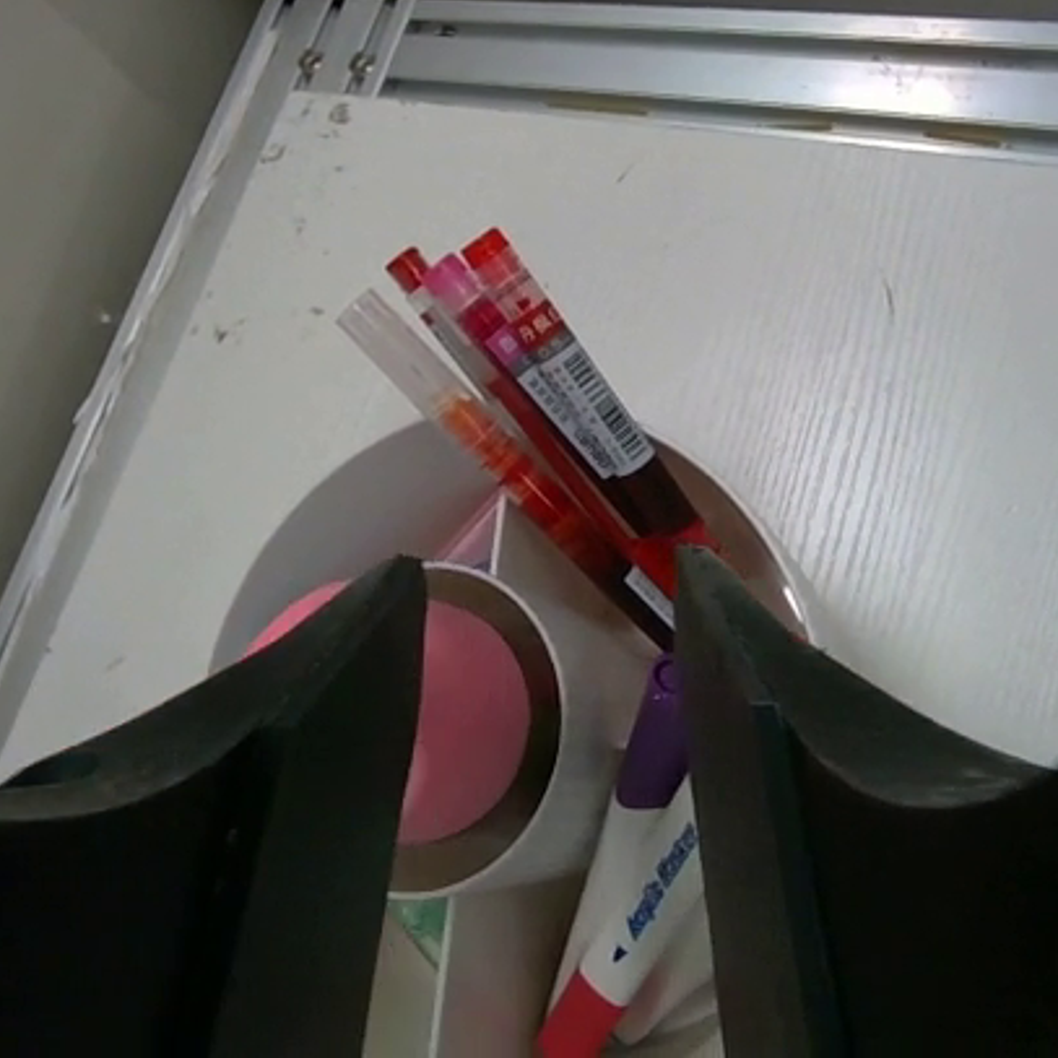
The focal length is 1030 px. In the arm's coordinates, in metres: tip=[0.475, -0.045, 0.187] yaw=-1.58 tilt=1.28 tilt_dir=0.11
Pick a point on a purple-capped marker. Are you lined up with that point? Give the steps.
Purple-capped marker: at (658, 747)
Going straight down, the gripper lands at: (794, 705)
Offset right in the image ≈ -0.002 m
Offset up in the image ≈ -0.020 m
Image right, in the arm's axes = (cos(yaw), sin(yaw)) = (cos(-1.58), sin(-1.58)) = (-0.009, -1.000)
Image up, in the arm's axes = (-sin(yaw), cos(yaw)) = (1.000, -0.009)
Move = offset right · image right + offset up · image up = -0.002 · (-0.009, -1.000) + (-0.020) · (1.000, -0.009) = (-0.020, 0.002) m
New position = tip + move = (0.475, -0.045) + (-0.020, 0.002) = (0.455, -0.043) m
Distance to move = √((-0.020)² + 0.002²) = 0.02010 m
Lined up (within 0.02 m)? 0.02010 ≥ 0.02, so no
